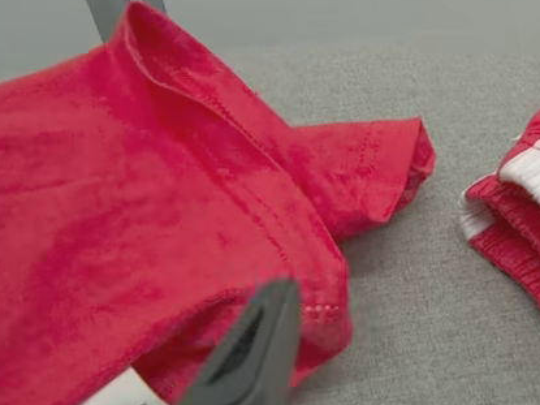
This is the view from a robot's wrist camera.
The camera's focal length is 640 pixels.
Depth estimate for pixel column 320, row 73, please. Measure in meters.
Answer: Roughly 0.356 m.
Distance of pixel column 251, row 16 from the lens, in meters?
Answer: Roughly 0.682 m.
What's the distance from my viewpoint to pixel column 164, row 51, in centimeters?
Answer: Roughly 22.7 cm.
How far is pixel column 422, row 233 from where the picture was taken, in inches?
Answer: Roughly 9.1 in.
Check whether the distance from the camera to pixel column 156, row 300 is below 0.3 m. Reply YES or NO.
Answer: YES.
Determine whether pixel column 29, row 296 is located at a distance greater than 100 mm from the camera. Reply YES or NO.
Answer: YES.
